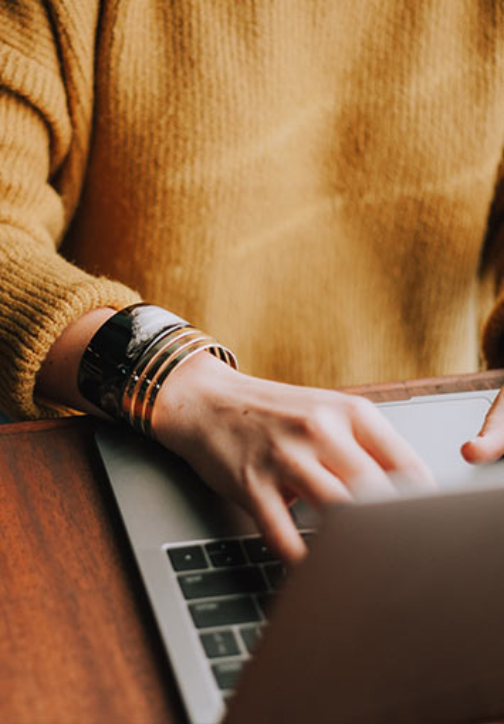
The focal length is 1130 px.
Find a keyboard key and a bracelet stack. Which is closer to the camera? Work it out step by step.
Keyboard key: pixel (222, 582), depth ~ 51.3 cm
Bracelet stack: pixel (139, 361), depth ~ 60.6 cm
Depths: 51.3 < 60.6
Closer: keyboard key
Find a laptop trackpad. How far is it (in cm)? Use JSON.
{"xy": [430, 439], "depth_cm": 62.0}
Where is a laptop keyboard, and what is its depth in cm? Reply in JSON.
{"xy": [227, 598], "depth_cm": 50.5}
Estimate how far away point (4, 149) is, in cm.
73.3
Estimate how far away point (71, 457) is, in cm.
59.7
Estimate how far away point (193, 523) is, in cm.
54.7
